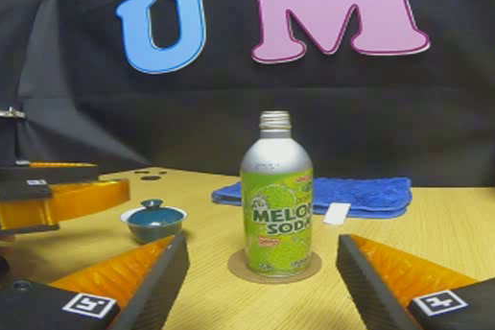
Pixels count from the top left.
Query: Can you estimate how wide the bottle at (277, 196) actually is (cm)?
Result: Around 6.2 cm
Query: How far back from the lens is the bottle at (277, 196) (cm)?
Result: Around 23.6 cm
